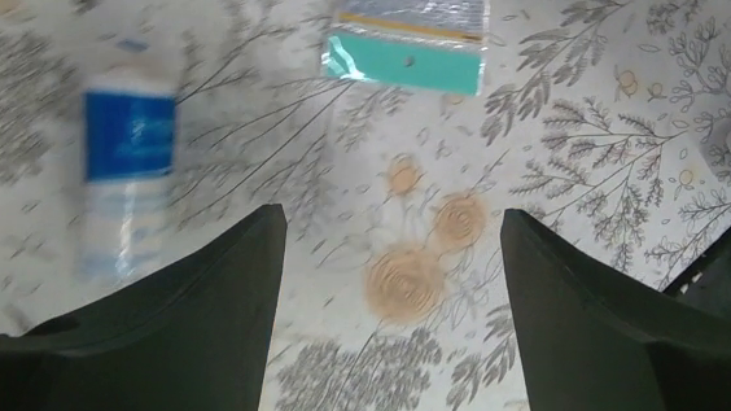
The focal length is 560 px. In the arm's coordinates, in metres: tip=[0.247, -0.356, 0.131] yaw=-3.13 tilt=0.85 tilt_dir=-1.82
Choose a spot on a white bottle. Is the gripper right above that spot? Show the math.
White bottle: pixel (131, 91)
Where the gripper would land: (328, 172)
Offset right in the picture ≈ -0.080 m
Offset up in the picture ≈ 0.037 m
Picture right, in the arm's axes = (cos(yaw), sin(yaw)) = (cos(-3.13), sin(-3.13)) = (-1.000, -0.012)
Picture up, in the arm's axes = (-sin(yaw), cos(yaw)) = (0.012, -1.000)
Move = offset right · picture right + offset up · picture up = -0.080 · (-1.000, -0.012) + 0.037 · (0.012, -1.000) = (0.080, -0.036) m
New position = tip + move = (0.247, -0.356) + (0.080, -0.036) = (0.327, -0.392) m
Length of the move = √(0.080² + (-0.036)²) = 0.088 m
Lined up (within 0.02 m)? 0.088 ≥ 0.02, so no
